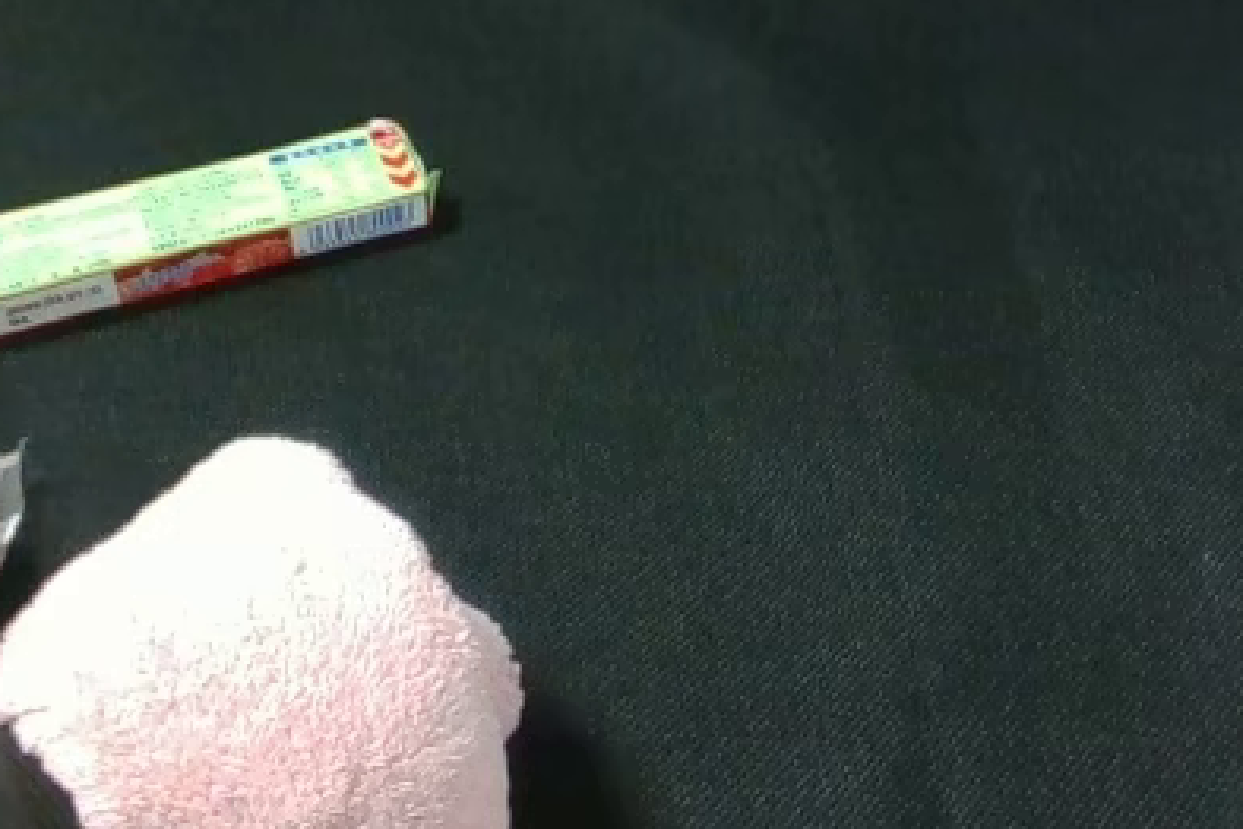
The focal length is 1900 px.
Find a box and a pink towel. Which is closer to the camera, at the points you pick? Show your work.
Box: at (36, 267), depth ≈ 50.0 cm
Pink towel: at (273, 710), depth ≈ 34.9 cm
Depths: 34.9 < 50.0
Closer to the camera: pink towel
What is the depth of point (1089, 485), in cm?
47.7
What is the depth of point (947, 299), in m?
0.52
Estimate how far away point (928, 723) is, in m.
0.43
